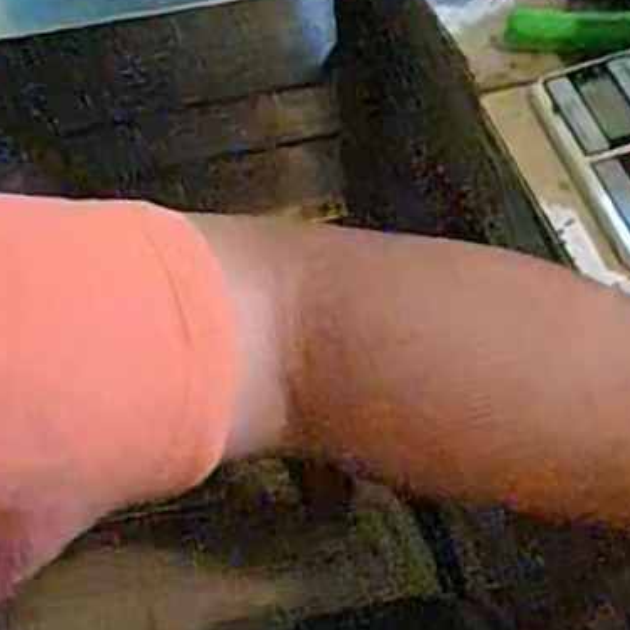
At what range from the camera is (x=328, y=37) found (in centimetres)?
68.8

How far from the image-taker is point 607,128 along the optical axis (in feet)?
1.681

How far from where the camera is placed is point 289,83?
0.702 metres

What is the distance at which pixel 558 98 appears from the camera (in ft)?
1.768

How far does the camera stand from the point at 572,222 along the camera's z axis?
494 mm

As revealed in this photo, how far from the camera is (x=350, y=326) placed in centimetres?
32.2

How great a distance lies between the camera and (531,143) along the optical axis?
52.2cm

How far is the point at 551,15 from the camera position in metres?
0.562

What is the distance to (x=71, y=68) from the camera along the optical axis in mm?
669

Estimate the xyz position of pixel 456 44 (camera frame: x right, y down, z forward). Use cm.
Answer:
(8.8, -16.6, 60.8)

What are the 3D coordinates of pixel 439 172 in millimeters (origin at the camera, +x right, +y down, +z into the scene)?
(73, -82, 572)
